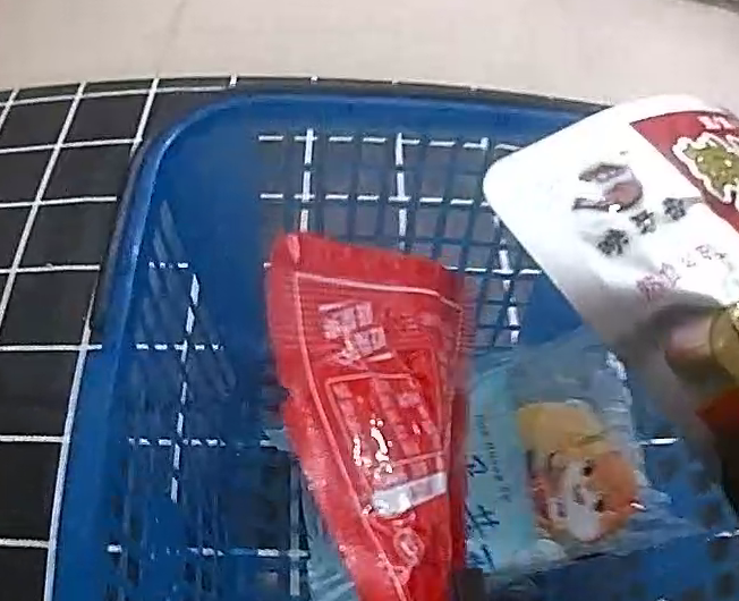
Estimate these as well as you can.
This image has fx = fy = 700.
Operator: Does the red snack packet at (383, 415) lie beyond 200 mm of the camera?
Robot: No.
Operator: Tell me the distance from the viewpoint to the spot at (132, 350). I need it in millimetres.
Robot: 169 mm.
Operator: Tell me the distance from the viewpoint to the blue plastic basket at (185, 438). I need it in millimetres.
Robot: 218 mm.
